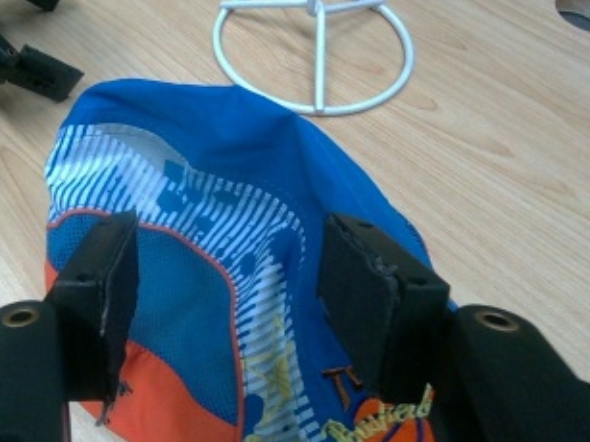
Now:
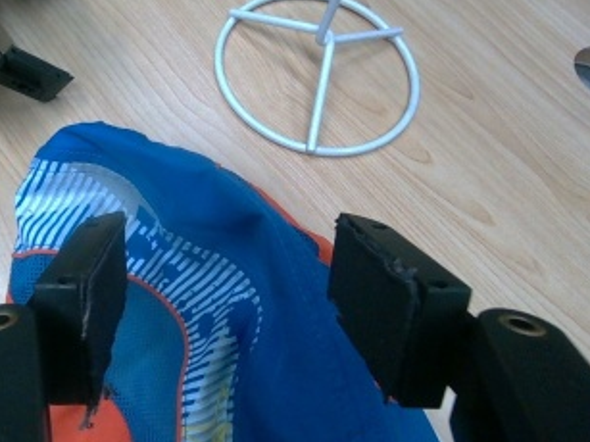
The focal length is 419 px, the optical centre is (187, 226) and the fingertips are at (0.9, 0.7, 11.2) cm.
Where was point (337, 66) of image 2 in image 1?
[330, 37]
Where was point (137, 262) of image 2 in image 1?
[170, 215]
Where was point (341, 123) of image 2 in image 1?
[343, 86]
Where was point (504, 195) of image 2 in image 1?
[517, 128]
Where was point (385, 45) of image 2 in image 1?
[371, 14]
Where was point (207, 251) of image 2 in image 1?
[240, 184]
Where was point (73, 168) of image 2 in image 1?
[99, 130]
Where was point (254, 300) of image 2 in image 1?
[294, 225]
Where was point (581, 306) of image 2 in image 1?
out of view
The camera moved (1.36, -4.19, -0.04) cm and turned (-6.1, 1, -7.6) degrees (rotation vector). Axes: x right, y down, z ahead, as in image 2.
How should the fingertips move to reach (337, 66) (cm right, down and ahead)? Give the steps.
Match in image 1: (330, 37)
Lens distortion: small
Corrected for the turn = (330, 37) rotated by (6.1, -1, 7.6) degrees = (357, 4)
Shift in y = 4 - 66 = -62 px
Pixels from centre = 4 - 226 = -222 px
Depth = (focal length × move down - pixels from centre × move ahead) / shift = (419 × (-4.19) - (-222) × (-0.04)) / (-62) = (-1755.61 - 8.88) / (-62) = -1764.49 / (-62) = 28.5 cm
Right of the camera = (x - centre x) × depth / focal length = (337 - 187) × 28.5 / 419 = 10.2 cm
Down from the camera = (y - centre y) × depth / focal length = (66 - 226) × 28.5 / 419 = -10.9 cm
Offset = (right, down, depth) - fingertips = (10.2, -10.9, 28.5) - (0.9, 0.7, 11.2) = (9.3, -11.6, 17.3) cm
Between the fingers? no
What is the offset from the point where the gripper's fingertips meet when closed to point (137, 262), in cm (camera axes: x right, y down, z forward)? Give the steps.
Match in image 1: (170, 215)
Lens distortion: small
Corrected for the turn = (170, 215) rotated by (6.1, -1, 7.6) degrees = (167, 167)
Shift in y = 167 - 262 = -95 px
Pixels from centre = 167 - 226 = -59 px
Depth = (focal length × move down - pixels from centre × move ahead) / shift = (419 × (-4.19) - (-59) × (-0.04)) / (-95) = (-1755.61 - 2.36) / (-95) = -1757.97 / (-95) = 18.5 cm
Right of the camera = (x - centre x) × depth / focal length = (137 - 187) × 18.5 / 419 = -2.2 cm
Down from the camera = (y - centre y) × depth / focal length = (262 - 226) × 18.5 / 419 = 1.6 cm
Offset = (right, down, depth) - fingertips = (-2.2, 1.6, 18.5) - (0.9, 0.7, 11.2) = (-3.1, 0.9, 7.3) cm
Between the fingers? no
